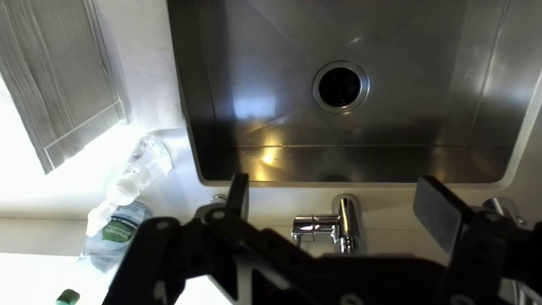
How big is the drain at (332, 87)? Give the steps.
Actual size ≈ 11.6 cm
Edge pixels: (313, 87), (368, 87)
Apparent size = 368 - 313 = 55 px
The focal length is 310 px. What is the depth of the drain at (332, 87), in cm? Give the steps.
Distance = focal length × actual size / apparent size = 310 × 11.6 / 55 = 65.4 cm
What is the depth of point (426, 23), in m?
0.582
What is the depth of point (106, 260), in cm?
55.2
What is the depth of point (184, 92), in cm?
52.6
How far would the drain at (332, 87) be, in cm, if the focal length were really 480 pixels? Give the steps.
Distance = focal length × actual size / apparent size = 480 × 11.6 / 55 = 101.2 cm
